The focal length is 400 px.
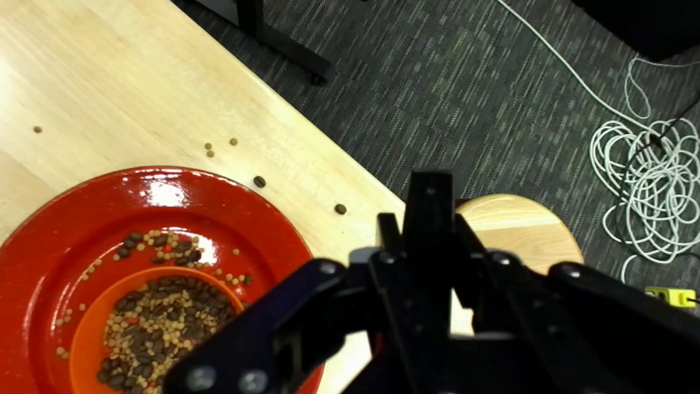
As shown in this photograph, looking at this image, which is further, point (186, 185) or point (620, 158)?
point (620, 158)

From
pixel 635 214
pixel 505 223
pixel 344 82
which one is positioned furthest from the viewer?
pixel 635 214

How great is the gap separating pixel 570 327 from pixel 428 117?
149.4 cm

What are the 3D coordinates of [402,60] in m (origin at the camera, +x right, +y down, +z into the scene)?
(0.196, -0.519, 1.524)

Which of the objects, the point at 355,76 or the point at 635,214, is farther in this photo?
the point at 635,214

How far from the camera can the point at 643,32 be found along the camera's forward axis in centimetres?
167.0

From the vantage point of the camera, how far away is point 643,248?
5.458 feet

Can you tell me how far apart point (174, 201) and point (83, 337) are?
0.372 ft

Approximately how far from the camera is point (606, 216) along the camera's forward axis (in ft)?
5.409

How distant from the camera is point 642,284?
165.8 centimetres

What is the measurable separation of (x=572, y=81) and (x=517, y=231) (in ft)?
4.031

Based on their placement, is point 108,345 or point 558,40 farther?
point 558,40

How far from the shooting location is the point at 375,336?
0.379 feet

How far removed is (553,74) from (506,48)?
229mm

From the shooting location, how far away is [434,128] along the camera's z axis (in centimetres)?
152.5

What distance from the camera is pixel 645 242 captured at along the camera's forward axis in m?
1.666

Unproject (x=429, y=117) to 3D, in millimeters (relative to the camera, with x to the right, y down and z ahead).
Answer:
(298, -303, 1525)

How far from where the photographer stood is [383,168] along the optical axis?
1.468 m

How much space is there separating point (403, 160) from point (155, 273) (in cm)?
125.4

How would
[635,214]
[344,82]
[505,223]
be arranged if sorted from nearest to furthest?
1. [505,223]
2. [344,82]
3. [635,214]

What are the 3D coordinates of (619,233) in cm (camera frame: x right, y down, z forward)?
(110.7, 15.0, 165.4)

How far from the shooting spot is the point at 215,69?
0.359m

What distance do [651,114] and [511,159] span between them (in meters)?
0.721
